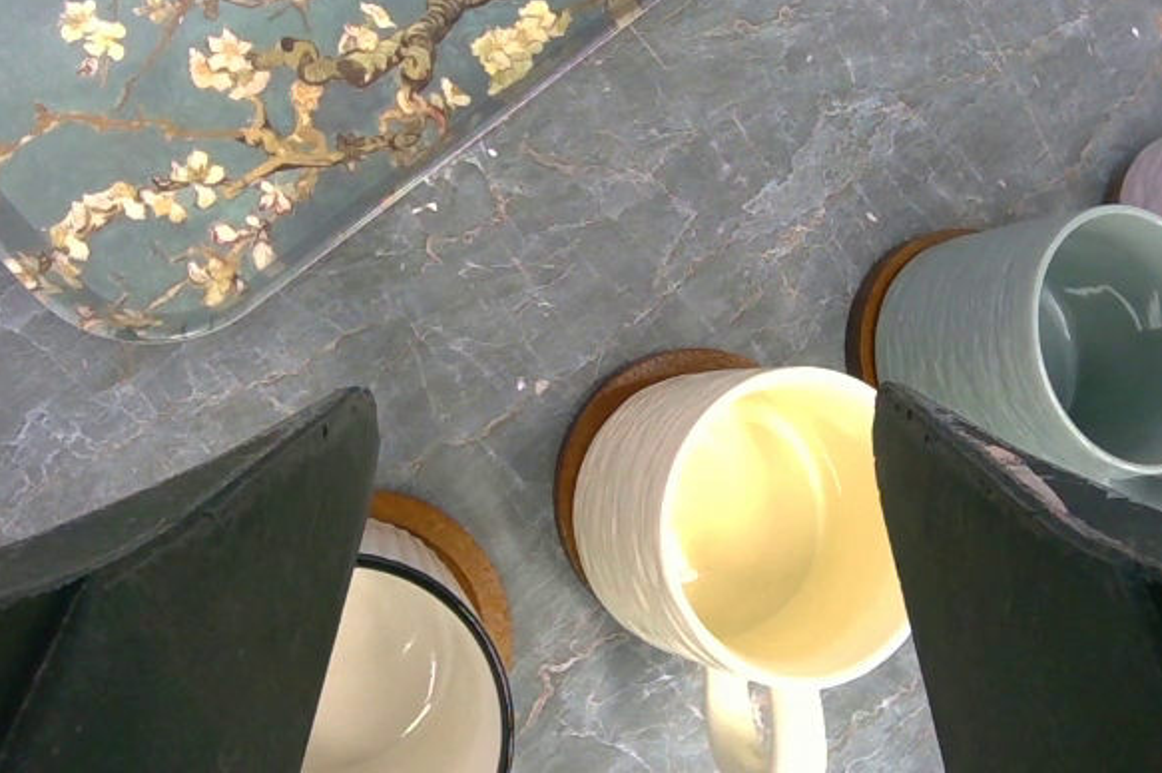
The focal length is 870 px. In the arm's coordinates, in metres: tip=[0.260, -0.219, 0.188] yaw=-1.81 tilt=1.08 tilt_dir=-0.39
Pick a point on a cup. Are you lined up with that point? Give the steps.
Cup: at (1119, 413)
Spot straight below the gripper: (496, 432)
Gap right in the image ≈ 0.224 m
Gap up in the image ≈ 0.005 m
Image right, in the arm's axes = (cos(yaw), sin(yaw)) = (cos(-1.81), sin(-1.81)) = (-0.237, -0.972)
Image up, in the arm's axes = (-sin(yaw), cos(yaw)) = (0.972, -0.237)
Move = gap right × image right + gap up × image up = 0.224 × (-0.237, -0.972) + 0.005 × (0.972, -0.237) = (-0.048, -0.219) m
New position = tip + move = (0.260, -0.219) + (-0.048, -0.219) = (0.212, -0.438) m
Length of the move = √((-0.048)² + (-0.219)²) = 0.224 m
Lined up (within 0.02 m)? 0.224 ≥ 0.02, so no
